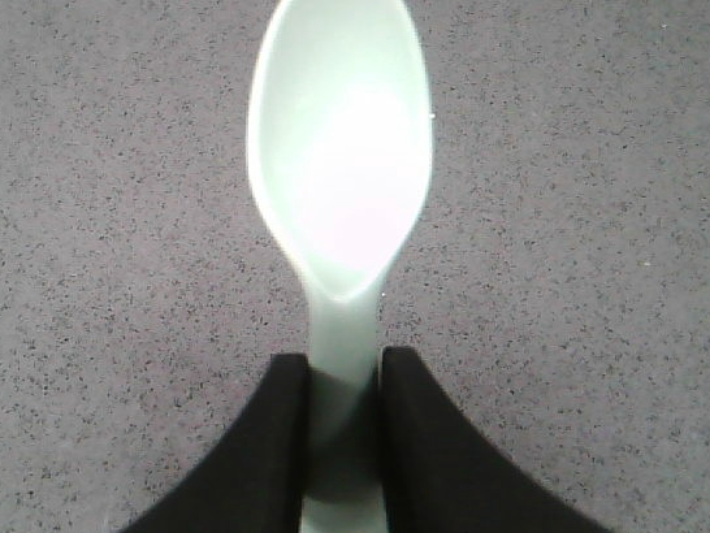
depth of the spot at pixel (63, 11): 496 mm
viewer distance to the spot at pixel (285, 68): 144 mm
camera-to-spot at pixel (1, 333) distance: 400 mm
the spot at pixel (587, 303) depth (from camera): 432 mm
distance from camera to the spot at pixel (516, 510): 72 mm
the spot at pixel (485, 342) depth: 417 mm
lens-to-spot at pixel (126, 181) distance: 445 mm
